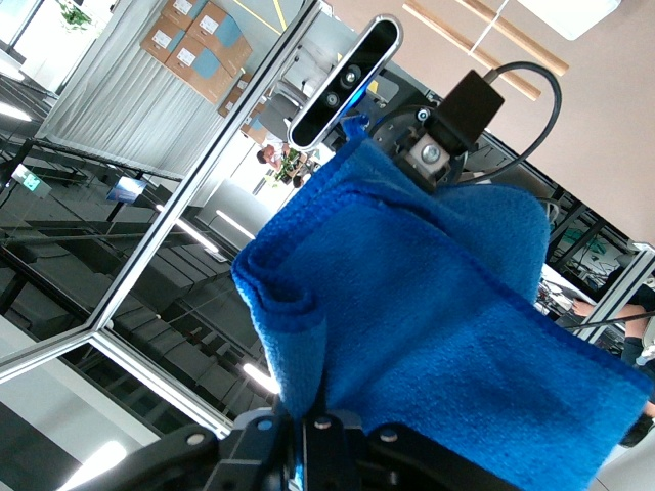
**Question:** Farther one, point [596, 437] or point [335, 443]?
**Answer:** point [596, 437]

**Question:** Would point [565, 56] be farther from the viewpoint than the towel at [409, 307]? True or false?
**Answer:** true

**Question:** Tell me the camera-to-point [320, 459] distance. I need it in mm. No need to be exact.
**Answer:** 93

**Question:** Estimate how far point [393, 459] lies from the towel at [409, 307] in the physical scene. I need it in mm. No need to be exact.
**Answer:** 68

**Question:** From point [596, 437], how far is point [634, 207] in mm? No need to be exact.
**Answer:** 1002

